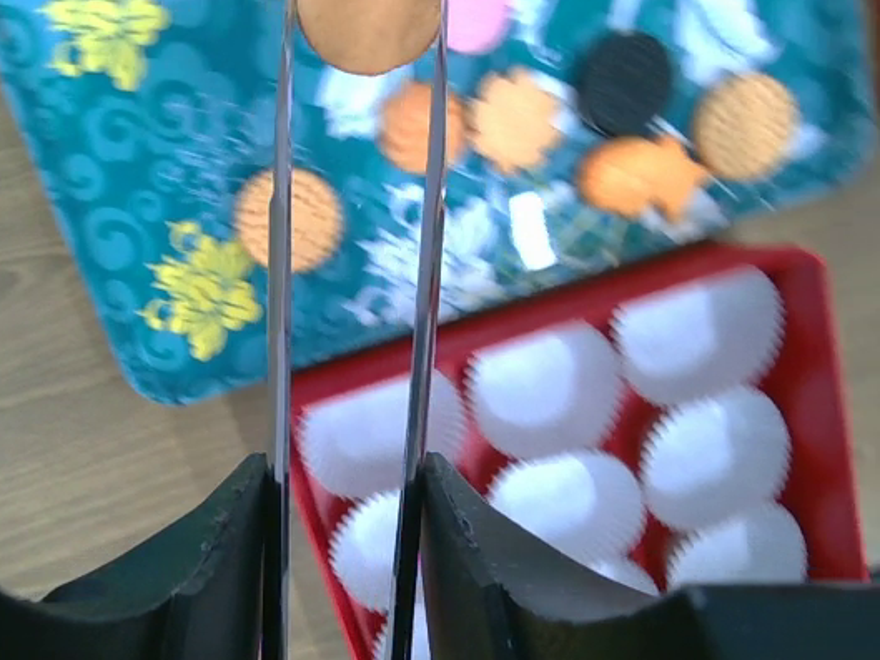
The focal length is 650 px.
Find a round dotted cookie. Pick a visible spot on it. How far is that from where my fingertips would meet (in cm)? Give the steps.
Where the fingertips would meet: pixel (345, 466), depth ≈ 14.9 cm
Round dotted cookie: pixel (749, 117), depth ≈ 30.3 cm
Forward = object depth - fingertip depth = 30.3 - 14.9 = 15.4 cm
Right of the fingertips ≈ 18.9 cm
Down from the fingertips ≈ -14.6 cm
Straight-line distance = sqrt(forward^2 + right^2 + down^2) = sqrt(15.4^2 + 18.9^2 + (-14.6)^2) = 28.4 cm
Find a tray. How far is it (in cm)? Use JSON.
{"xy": [804, 383], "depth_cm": 30.8}
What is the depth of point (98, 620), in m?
0.046
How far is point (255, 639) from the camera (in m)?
0.115
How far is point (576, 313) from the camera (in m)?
0.287
